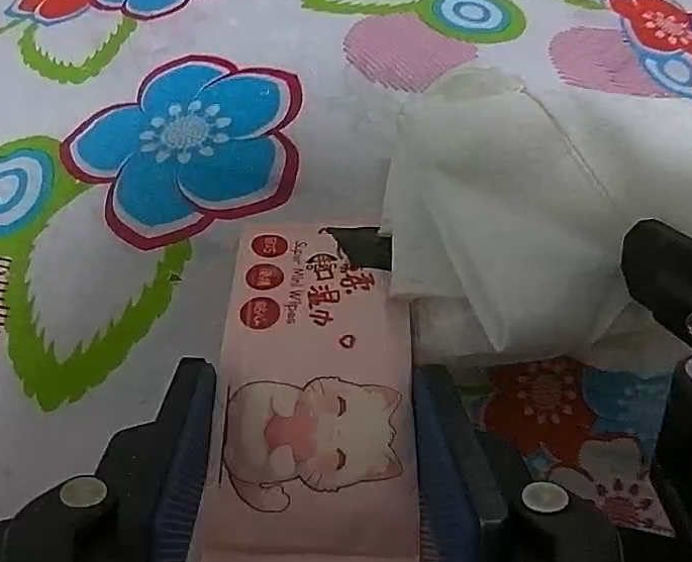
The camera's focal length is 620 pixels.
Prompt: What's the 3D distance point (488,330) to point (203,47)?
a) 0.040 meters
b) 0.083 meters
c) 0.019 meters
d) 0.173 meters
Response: d)

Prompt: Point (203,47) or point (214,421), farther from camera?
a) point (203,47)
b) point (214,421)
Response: a)

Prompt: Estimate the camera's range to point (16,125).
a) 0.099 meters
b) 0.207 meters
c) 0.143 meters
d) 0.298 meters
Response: b)

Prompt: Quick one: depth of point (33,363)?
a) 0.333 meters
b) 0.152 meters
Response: b)

